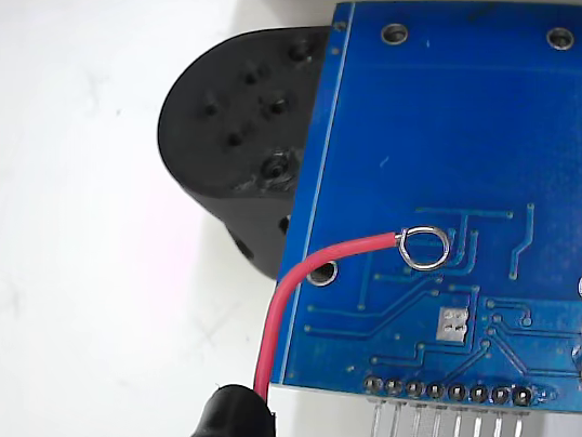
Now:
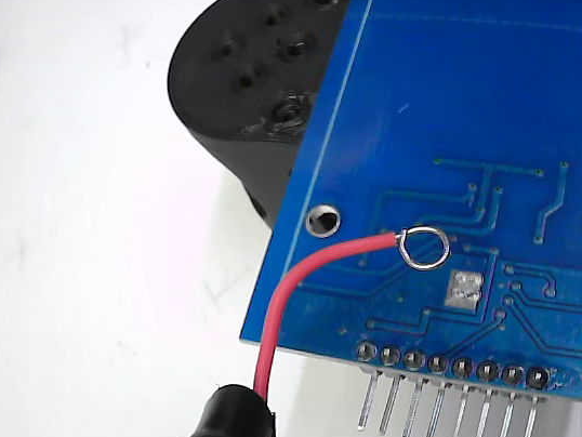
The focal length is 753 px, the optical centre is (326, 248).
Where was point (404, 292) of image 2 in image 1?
[400, 330]
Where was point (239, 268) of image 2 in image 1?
[229, 304]
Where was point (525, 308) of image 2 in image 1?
[506, 337]
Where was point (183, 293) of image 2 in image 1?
[178, 330]
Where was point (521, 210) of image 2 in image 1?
[497, 250]
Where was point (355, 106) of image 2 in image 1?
[339, 162]
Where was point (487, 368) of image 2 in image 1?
[479, 391]
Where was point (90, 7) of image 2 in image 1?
[55, 52]
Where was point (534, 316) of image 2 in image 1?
[515, 343]
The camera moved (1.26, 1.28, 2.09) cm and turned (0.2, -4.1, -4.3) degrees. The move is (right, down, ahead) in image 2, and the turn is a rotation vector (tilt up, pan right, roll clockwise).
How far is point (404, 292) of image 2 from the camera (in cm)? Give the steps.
Same point in image 1: (400, 330)
Lens distortion: small
Corrected for the turn = (400, 330) rotated by (-0.2, 4.1, 4.3) degrees = (448, 341)
Parallax in y = 341 - 292 = 49 px
Pixels from centre = 341 - 248 = 93 px
Depth = (focal length * move down - pixels from centre * move ahead) / parallax = (753 * 1.28 - 93 * 2.09) / 49 = (963.84 - 194.37) / 49 = 769.47 / 49 = 15.7 cm
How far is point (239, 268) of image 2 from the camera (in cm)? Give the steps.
Same point in image 1: (229, 304)
Lens distortion: small
Corrected for the turn = (229, 304) rotated by (-0.2, 4.1, 4.3) degrees = (279, 301)
Parallax in x = 279 - 239 = 40 px
Pixels from centre = 279 - 326 = -47 px
Depth = (focal length * move right - pixels from centre * move ahead) / parallax = (753 * 1.26 - (-47) * 2.09) / 40 = (948.78 - (-98.23)) / 40 = 1047.01 / 40 = 26.2 cm
